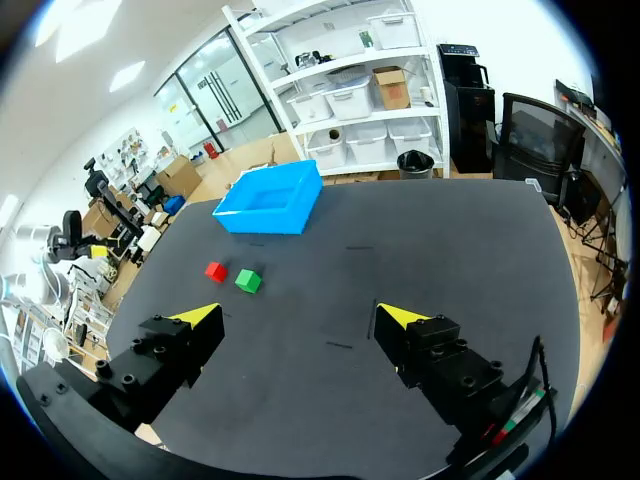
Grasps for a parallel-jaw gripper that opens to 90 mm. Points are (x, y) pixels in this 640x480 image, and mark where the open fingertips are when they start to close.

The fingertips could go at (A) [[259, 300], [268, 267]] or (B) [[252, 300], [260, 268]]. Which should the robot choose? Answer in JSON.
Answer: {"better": "B", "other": "slips"}

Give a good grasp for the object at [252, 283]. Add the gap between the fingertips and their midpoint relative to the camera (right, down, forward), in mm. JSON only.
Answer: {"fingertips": [[244, 300], [264, 270]], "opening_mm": 67, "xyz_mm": [-95, 93, 362]}

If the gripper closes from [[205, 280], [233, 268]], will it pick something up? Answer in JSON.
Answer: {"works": true}

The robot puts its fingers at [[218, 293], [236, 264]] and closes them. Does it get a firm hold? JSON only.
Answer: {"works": false, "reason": "misses"}

